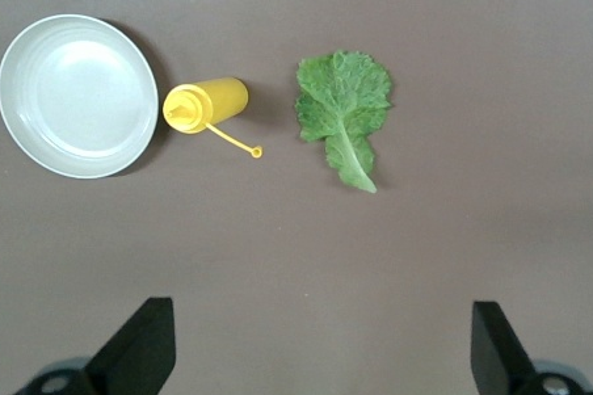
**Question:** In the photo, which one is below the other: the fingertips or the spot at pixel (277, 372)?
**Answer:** The spot at pixel (277, 372) appears below the fingertips in the photo.

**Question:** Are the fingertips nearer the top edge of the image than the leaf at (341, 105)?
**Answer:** No.

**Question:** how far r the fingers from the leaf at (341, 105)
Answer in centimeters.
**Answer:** Around 44.1 cm, I'd say.

